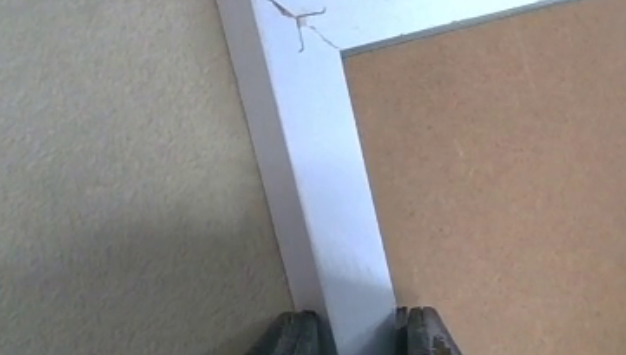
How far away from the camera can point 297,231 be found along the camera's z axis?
0.144m

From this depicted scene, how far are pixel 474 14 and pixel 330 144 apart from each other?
47mm

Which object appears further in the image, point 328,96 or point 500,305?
point 500,305

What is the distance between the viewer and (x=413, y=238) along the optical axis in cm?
15.5

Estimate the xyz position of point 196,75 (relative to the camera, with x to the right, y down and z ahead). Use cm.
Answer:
(-2.1, -1.9, 14.0)

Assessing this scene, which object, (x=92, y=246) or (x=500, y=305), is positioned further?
(x=500, y=305)

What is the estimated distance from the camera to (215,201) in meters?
0.143

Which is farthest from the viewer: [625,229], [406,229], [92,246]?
[625,229]

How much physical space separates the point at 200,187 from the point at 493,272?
0.069 m

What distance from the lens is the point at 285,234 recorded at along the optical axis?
0.483 feet

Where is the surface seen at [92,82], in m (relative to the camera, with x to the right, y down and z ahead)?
(-0.037, -0.016, 0.132)

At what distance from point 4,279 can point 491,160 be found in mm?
100

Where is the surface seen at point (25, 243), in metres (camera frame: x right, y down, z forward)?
(-0.047, 0.011, 0.128)

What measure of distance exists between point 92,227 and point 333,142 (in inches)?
1.79

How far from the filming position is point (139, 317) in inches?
5.39

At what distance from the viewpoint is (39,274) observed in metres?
0.129

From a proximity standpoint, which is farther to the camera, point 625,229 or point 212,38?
point 625,229

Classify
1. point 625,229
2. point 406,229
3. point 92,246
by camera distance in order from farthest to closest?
point 625,229, point 406,229, point 92,246

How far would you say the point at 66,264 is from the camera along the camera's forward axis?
0.131 meters

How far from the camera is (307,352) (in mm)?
129

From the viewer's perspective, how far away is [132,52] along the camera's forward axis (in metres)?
0.135

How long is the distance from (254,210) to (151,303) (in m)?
0.026

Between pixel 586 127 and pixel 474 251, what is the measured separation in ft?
0.153
